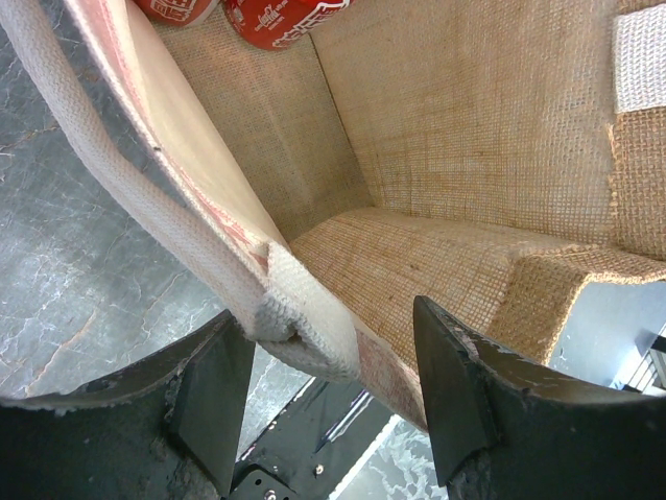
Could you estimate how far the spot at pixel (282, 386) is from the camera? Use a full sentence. Measured from the camera, the spot at pixel (282, 386) is 37.7 cm away.
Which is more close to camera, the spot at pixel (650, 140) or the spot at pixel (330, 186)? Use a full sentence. Of the spot at pixel (330, 186) and the spot at pixel (650, 140), the one nearer the lens is the spot at pixel (650, 140).
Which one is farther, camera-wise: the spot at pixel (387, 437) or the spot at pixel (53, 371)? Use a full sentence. Between the spot at pixel (387, 437) and the spot at pixel (53, 371), the object deeper in the scene is the spot at pixel (387, 437).
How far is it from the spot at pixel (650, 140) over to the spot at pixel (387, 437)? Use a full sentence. From the spot at pixel (650, 140) to the spot at pixel (387, 437) it is 38.5 cm.
